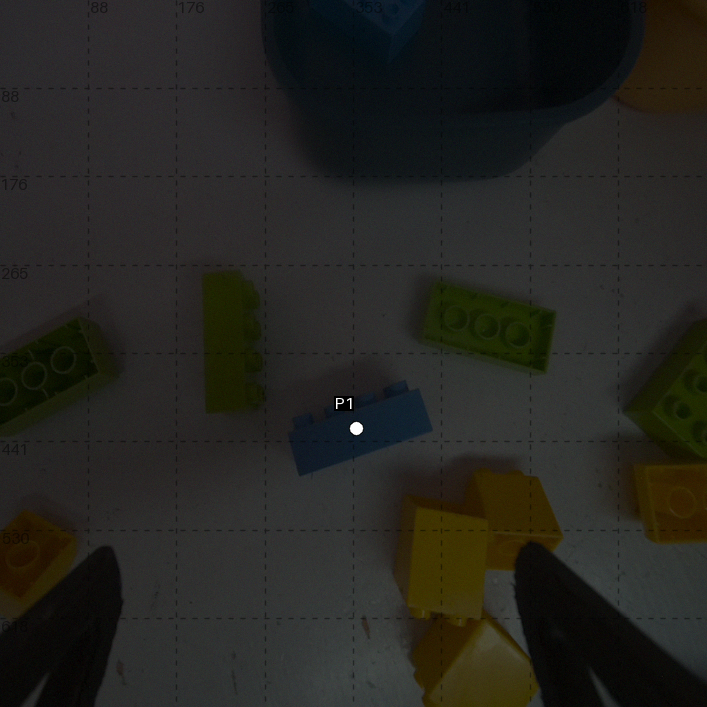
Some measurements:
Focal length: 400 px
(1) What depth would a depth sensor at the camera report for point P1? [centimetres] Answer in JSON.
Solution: {"value_cm": 17.9}
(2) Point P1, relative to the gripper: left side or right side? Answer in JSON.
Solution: {"value": "right"}
